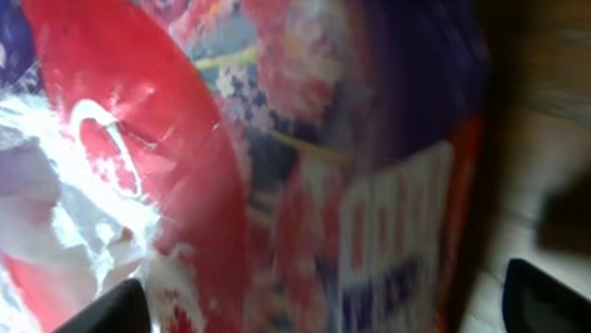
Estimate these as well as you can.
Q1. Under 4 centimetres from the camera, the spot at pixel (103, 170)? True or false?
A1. false

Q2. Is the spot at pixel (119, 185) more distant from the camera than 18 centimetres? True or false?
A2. false

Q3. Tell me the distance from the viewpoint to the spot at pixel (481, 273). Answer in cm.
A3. 11.0

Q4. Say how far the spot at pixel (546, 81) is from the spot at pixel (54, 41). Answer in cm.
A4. 9.0

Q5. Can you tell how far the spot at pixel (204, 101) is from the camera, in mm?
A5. 65

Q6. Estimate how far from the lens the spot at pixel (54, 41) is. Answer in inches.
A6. 3.2

